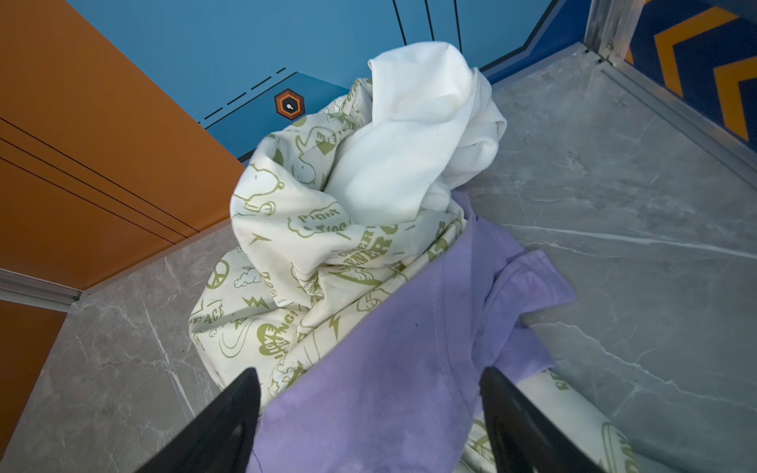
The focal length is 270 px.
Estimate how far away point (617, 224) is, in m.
0.256
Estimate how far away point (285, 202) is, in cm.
16.4
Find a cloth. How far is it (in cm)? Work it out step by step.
Position in the image: (379, 411)
Edges: (355, 326), (469, 430)
Span in the image = sqrt((469 - 355)**2 + (430 - 326)**2) = 154 px
Actual span ~ 8.7 cm
Distance from the camera = focal length * actual span / span in the image = 270 * 8.7 / 154 = 15.3 cm
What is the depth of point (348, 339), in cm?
16.1
